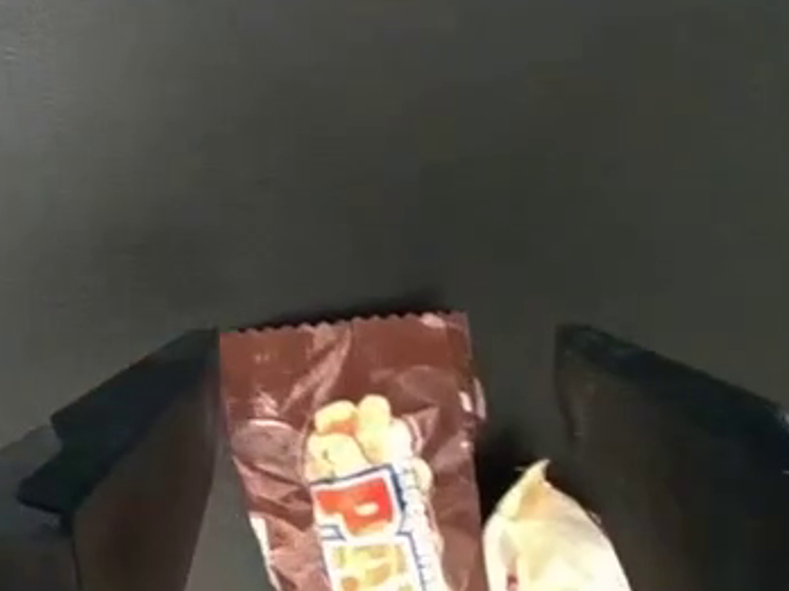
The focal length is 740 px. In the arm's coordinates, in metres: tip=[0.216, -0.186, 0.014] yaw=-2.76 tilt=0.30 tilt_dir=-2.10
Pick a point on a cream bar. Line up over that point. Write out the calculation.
Cream bar: at (556, 562)
Where the gripper would land: (365, 347)
Gap right in the image ≈ 0.033 m
Gap up in the image ≈ -0.039 m
Image right, in the arm's axes = (cos(yaw), sin(yaw)) = (cos(-2.76), sin(-2.76)) = (-0.928, -0.372)
Image up, in the arm's axes = (-sin(yaw), cos(yaw)) = (0.372, -0.928)
Move = gap right * image right + gap up * image up = 0.033 * (-0.928, -0.372) + (-0.039) * (0.372, -0.928) = (-0.045, 0.024) m
Goal = tip + move = (0.216, -0.186) + (-0.045, 0.024) = (0.171, -0.162) m
Length of the move = sqrt((-0.045)^2 + 0.024^2) = 0.051 m
Lined up already (within 0.02 m)? 0.051 >= 0.02, so no
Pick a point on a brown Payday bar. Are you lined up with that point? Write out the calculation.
Brown Payday bar: at (352, 472)
Where the gripper would land: (365, 347)
Gap right in the image ≈ -0.003 m
Gap up in the image ≈ -0.019 m
Image right, in the arm's axes = (cos(yaw), sin(yaw)) = (cos(-2.76), sin(-2.76)) = (-0.928, -0.372)
Image up, in the arm's axes = (-sin(yaw), cos(yaw)) = (0.372, -0.928)
Move = gap right * image right + gap up * image up = -0.003 * (-0.928, -0.372) + (-0.019) * (0.372, -0.928) = (-0.004, 0.019) m
Goal = tip + move = (0.216, -0.186) + (-0.004, 0.019) = (0.212, -0.167) m
Length of the move = sqrt((-0.004)^2 + 0.019^2) = 0.019 m
Lined up (within 0.02 m)? 0.019 < 0.02, so yes
